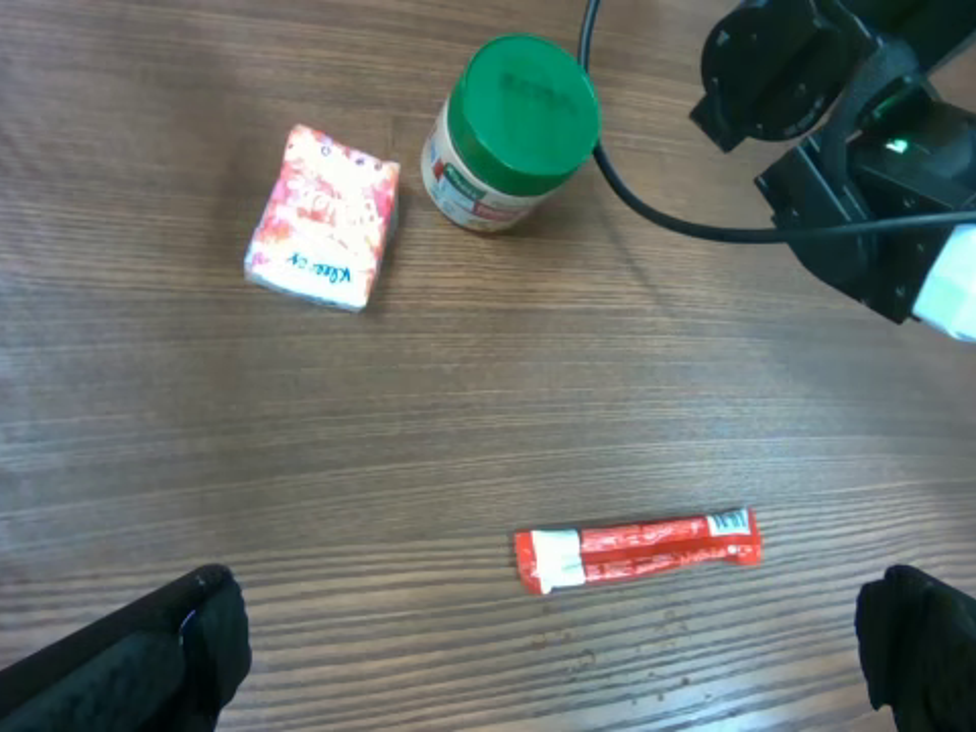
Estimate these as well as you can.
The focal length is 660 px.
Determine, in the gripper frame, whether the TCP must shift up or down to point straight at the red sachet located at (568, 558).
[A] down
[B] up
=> A
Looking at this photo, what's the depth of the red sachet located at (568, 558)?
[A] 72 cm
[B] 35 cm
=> B
